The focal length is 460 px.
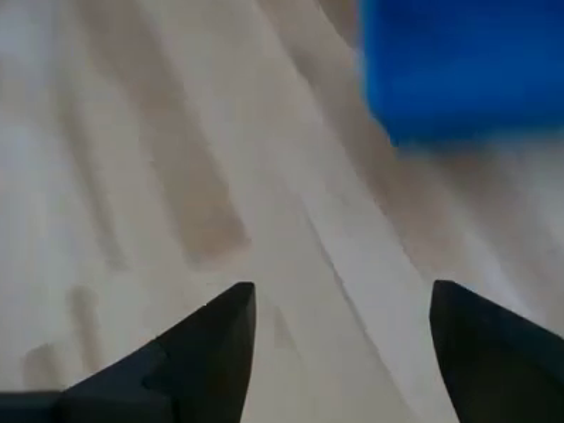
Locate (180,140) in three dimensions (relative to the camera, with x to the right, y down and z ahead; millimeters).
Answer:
(-76, -53, 351)

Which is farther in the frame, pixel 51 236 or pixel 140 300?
pixel 51 236

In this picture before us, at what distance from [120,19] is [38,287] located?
245mm

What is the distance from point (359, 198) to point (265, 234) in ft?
0.216

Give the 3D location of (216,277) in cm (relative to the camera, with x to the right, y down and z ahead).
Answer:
(-4.2, 4.3, 30.2)

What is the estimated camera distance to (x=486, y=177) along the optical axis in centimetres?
27.9

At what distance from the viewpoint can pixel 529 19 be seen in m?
0.311

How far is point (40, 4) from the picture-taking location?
1.520 ft

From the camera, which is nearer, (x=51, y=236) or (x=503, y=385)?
(x=503, y=385)

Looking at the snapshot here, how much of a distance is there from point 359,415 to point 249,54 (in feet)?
0.892

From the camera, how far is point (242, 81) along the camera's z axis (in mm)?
358

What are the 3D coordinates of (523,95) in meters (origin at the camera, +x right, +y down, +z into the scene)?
(0.133, -0.064, 0.246)

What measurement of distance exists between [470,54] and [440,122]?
3.21 inches

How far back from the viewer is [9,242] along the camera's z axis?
360mm

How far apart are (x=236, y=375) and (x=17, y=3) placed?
0.520 metres

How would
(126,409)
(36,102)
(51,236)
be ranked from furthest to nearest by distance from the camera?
(36,102)
(51,236)
(126,409)

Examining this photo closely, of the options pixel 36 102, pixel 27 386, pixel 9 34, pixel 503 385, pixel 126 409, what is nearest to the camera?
pixel 126 409

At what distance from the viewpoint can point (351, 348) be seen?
26.3cm

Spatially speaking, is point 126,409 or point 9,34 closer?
point 126,409

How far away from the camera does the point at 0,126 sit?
0.412 metres

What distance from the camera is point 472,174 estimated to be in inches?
11.11

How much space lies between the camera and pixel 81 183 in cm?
36.2

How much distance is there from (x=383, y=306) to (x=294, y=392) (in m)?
0.072
